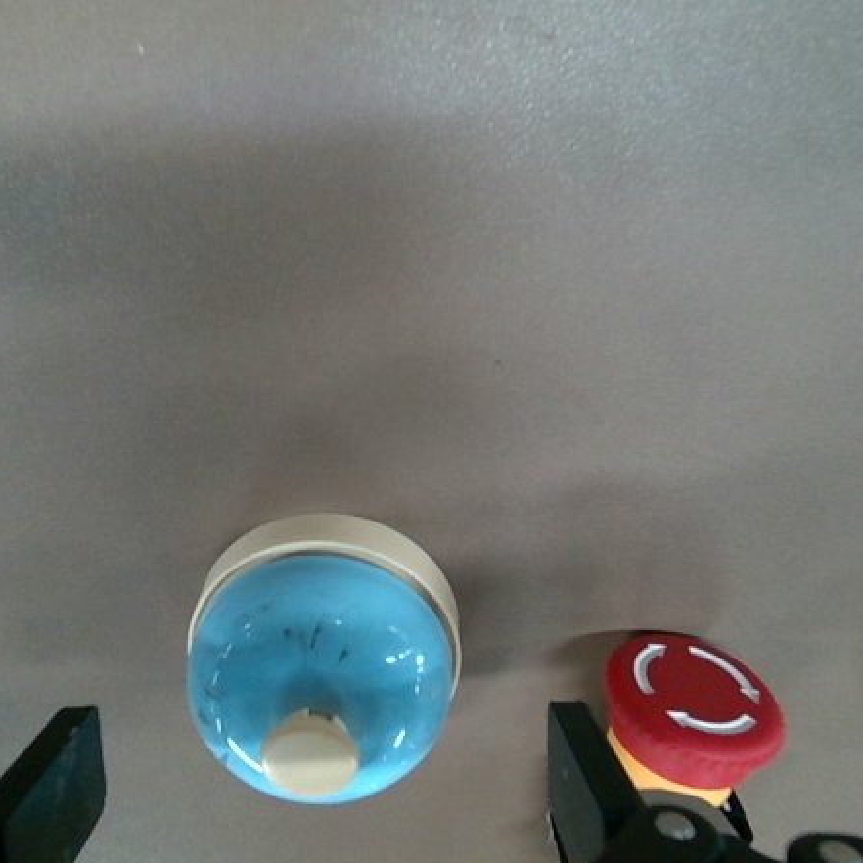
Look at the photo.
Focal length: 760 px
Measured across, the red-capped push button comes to 0.036 m.
